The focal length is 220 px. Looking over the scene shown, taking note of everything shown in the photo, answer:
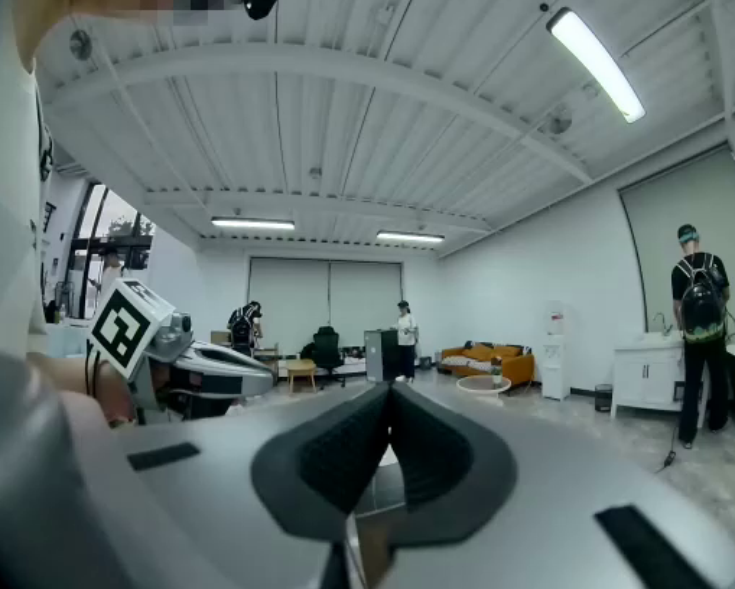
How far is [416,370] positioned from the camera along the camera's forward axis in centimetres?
498.2

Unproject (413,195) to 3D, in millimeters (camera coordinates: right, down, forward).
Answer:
(656, -1438, 2914)

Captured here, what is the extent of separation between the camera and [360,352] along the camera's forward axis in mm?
5084

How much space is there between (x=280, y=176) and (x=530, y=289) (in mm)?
4096

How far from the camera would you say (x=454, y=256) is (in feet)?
16.68

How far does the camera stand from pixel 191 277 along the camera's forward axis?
167.64 inches

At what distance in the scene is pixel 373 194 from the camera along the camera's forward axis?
2.89 metres

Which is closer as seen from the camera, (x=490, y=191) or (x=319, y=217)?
(x=490, y=191)

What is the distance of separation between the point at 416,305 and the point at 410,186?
3253mm

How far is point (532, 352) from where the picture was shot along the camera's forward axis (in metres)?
2.97

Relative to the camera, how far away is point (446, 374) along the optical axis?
440.5 centimetres

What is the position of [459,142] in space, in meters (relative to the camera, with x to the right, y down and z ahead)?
(0.922, -1.561, 1.796)

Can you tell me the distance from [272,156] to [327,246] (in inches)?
118.24

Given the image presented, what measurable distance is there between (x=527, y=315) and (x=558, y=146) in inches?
102.51

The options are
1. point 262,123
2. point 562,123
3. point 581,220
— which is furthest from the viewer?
point 581,220

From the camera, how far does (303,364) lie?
4.08 meters

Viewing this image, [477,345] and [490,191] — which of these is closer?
[490,191]

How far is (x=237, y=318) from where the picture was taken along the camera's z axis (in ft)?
10.82

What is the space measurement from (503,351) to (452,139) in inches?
134.53

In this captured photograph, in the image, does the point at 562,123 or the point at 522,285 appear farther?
the point at 522,285

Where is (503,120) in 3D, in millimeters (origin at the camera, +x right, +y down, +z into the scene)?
(1098, -1438, 1268)

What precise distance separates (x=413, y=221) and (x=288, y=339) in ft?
11.95

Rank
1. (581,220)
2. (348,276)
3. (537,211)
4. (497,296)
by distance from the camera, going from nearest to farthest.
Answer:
1. (581,220)
2. (537,211)
3. (497,296)
4. (348,276)
